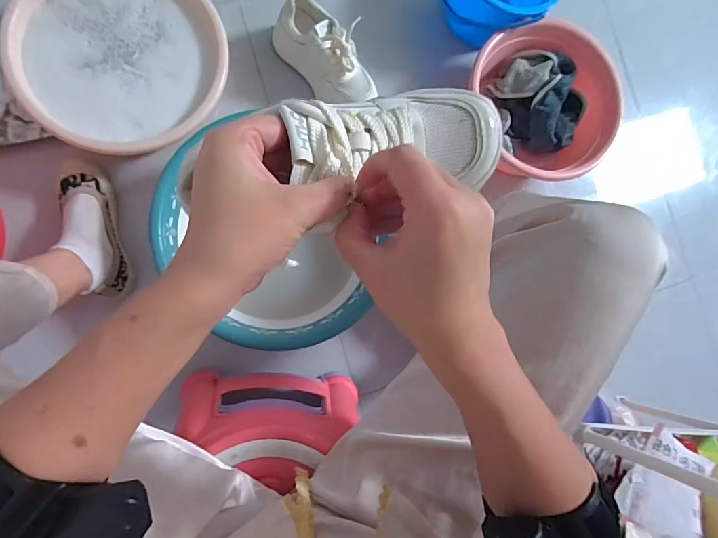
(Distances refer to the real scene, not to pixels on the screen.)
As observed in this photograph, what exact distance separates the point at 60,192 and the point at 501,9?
83.2 cm

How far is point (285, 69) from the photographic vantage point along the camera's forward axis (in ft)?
2.672

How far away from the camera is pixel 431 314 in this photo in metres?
0.222

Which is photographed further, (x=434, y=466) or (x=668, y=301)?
(x=668, y=301)

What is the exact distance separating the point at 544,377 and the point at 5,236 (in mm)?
821

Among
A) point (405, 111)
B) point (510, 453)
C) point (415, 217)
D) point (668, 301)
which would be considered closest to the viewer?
point (415, 217)

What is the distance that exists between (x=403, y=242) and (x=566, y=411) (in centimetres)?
23.5

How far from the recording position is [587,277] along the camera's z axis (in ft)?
1.133

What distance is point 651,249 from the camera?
352 millimetres

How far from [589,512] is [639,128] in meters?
1.132

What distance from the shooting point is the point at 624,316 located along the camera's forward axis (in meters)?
0.351

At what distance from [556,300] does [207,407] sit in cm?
44.2

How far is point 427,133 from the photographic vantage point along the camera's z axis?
11.28 inches

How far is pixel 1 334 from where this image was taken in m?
0.380

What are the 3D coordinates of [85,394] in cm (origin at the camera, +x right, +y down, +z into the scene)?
(-13.4, 6.2, 19.1)

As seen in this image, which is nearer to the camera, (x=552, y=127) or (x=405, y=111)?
(x=405, y=111)

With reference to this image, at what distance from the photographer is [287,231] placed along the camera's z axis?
215 mm

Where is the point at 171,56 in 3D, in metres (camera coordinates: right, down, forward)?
(-0.313, -0.352, 0.675)

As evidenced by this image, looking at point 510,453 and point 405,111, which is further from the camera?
point 405,111

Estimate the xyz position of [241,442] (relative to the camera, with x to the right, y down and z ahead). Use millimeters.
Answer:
(-134, 197, 449)

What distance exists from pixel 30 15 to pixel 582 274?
849 mm

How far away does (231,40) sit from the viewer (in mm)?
772

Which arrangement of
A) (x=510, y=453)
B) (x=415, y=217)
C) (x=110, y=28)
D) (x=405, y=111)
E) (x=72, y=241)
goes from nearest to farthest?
1. (x=415, y=217)
2. (x=510, y=453)
3. (x=405, y=111)
4. (x=72, y=241)
5. (x=110, y=28)
